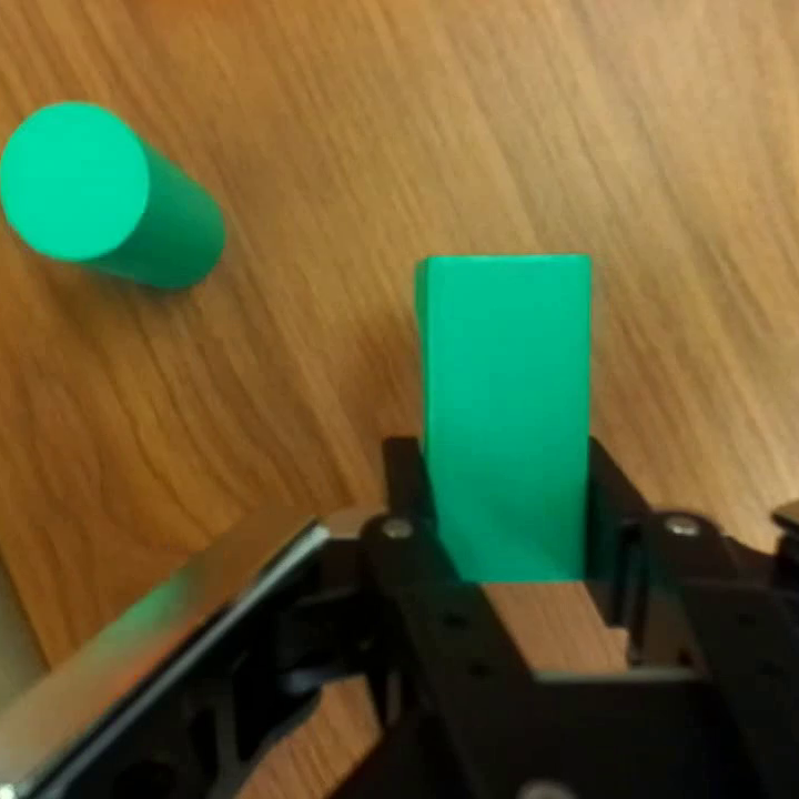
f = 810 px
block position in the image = (508,387)
